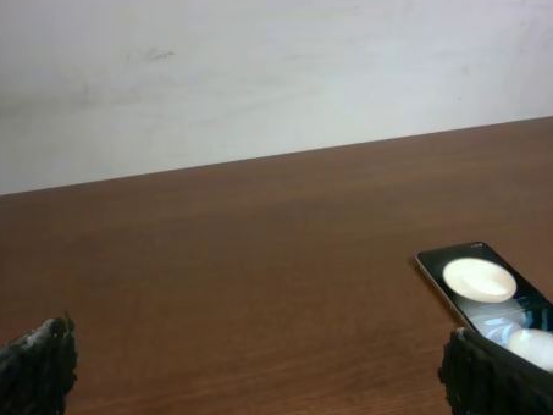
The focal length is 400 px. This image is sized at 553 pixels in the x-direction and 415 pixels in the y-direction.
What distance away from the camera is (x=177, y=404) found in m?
0.272

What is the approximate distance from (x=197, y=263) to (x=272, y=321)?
0.117 m

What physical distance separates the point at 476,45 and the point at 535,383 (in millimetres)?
638

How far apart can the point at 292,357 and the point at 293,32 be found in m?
0.427

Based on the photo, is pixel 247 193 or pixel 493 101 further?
pixel 493 101

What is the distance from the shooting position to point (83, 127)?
1.835 feet

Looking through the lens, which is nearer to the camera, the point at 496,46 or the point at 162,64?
the point at 162,64

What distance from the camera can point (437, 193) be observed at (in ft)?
1.599

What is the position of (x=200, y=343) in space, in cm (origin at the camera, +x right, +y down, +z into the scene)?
(-6.1, 10.9, 31.7)

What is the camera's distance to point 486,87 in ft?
2.047

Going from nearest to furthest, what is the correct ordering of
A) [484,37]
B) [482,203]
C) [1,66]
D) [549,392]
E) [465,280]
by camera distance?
[549,392], [465,280], [482,203], [1,66], [484,37]

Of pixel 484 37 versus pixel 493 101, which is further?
pixel 493 101

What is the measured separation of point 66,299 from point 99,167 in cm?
27.1

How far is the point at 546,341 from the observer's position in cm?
28.6

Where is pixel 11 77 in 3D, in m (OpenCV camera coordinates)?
(-0.352, -0.173, 0.513)

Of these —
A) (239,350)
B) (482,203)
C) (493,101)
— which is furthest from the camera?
(493,101)

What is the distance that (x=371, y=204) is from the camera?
0.478 metres

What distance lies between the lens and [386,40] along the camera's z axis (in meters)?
0.564

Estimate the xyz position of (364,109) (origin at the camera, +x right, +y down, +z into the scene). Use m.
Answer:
(0.134, -0.151, 0.611)

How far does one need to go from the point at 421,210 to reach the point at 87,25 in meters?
0.474

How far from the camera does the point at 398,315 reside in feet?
1.071

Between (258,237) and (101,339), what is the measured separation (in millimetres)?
186

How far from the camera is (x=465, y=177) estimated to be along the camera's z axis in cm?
51.4
